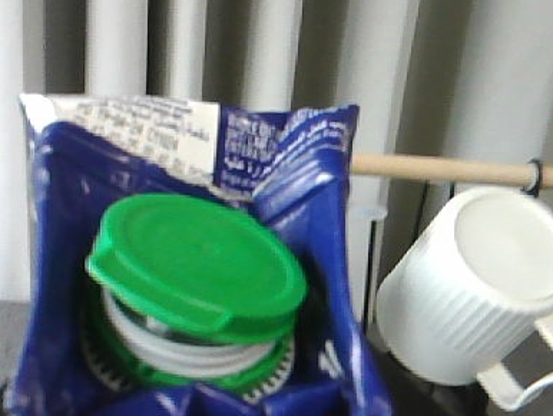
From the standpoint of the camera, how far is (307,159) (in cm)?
10.3

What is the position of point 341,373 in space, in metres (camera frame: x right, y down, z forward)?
(0.008, 0.021, 0.090)

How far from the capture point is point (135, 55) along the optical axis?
52.1 cm

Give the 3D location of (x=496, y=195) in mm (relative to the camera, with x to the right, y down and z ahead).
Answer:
(117, -7, 391)

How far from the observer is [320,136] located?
0.103 meters

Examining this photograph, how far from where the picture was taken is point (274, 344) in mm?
92

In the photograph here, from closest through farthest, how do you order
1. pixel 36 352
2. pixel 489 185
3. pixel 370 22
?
1. pixel 36 352
2. pixel 489 185
3. pixel 370 22

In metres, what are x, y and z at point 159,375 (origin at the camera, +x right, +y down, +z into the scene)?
(-0.014, 0.020, 0.085)

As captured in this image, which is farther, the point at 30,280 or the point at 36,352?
the point at 30,280

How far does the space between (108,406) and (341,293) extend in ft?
0.108

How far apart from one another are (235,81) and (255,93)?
21 millimetres

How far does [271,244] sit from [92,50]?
1.518 feet

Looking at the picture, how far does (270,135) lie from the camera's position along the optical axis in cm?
10.8

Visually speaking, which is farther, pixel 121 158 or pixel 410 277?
pixel 410 277

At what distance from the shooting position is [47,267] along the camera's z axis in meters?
0.084

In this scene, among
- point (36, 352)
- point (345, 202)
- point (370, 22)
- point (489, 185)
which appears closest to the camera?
point (36, 352)

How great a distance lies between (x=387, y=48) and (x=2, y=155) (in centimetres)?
31.0

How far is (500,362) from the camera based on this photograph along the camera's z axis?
0.429 meters

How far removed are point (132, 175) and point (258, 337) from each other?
0.103ft

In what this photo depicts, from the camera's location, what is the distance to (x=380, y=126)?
562 mm

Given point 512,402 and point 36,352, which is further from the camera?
point 512,402

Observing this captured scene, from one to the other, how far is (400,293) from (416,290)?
19 mm

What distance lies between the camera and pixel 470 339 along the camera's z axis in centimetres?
38.8
